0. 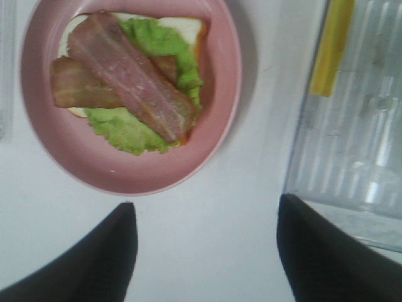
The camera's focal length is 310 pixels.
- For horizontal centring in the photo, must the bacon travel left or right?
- right
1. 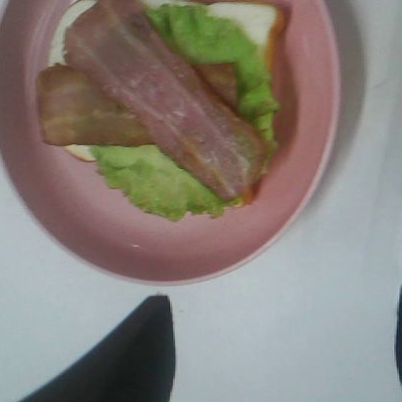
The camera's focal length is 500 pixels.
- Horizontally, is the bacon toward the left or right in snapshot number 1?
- left
